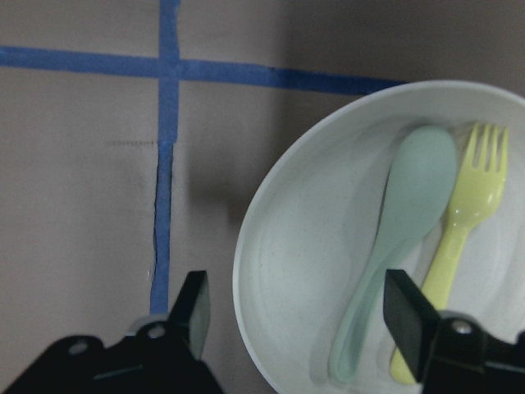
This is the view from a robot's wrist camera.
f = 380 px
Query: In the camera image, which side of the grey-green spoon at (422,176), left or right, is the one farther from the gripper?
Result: right
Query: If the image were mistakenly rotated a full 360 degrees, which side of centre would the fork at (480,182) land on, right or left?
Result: right
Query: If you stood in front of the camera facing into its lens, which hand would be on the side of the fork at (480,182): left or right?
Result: left
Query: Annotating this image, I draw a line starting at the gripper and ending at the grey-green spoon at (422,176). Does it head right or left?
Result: right
